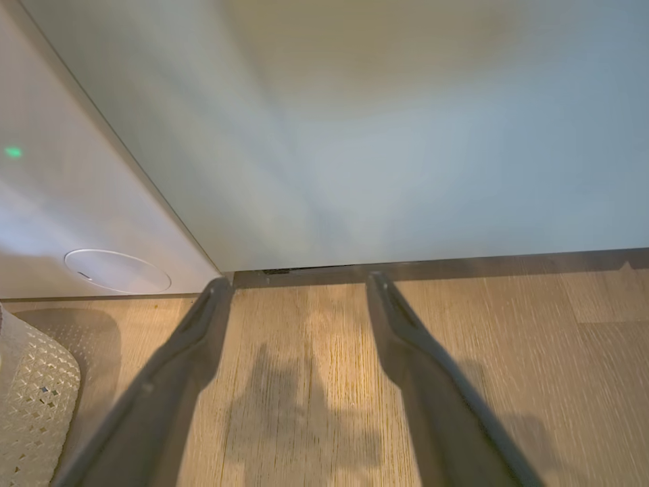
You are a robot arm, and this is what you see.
### Determine the distance from the spot at (405, 58) to the flat pale green cabinet panel at (408, 136). Answer in inches. A rough figure will do.
2 in

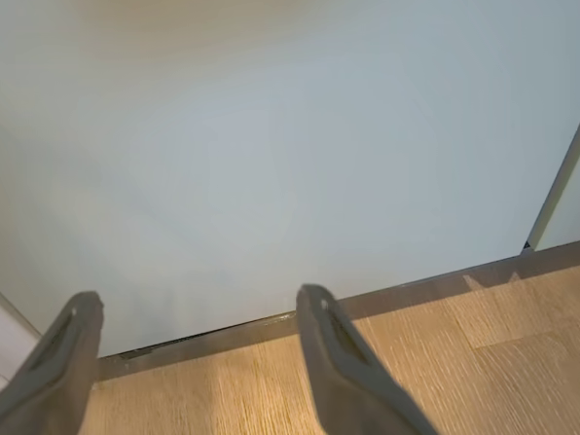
### Determine the distance from the spot at (575, 226) to the spot at (219, 84). Answer in inches. A rough figure will do.
14 in

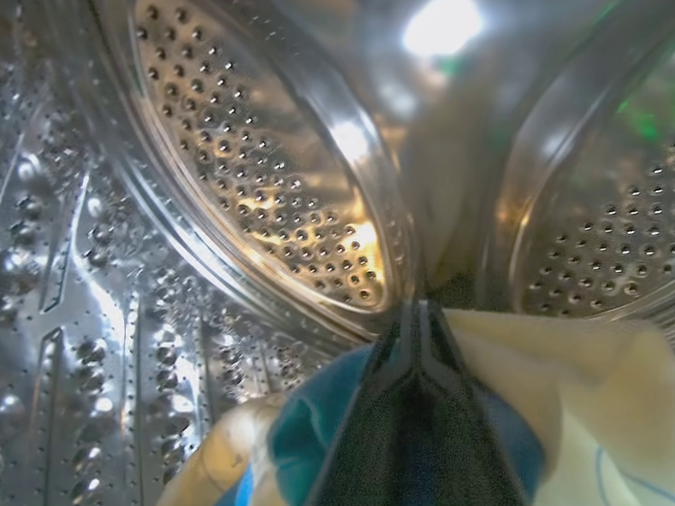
### Determine the distance from the spot at (585, 140) to the spot at (589, 103). Answer in inches. A rough figure will do.
1 in

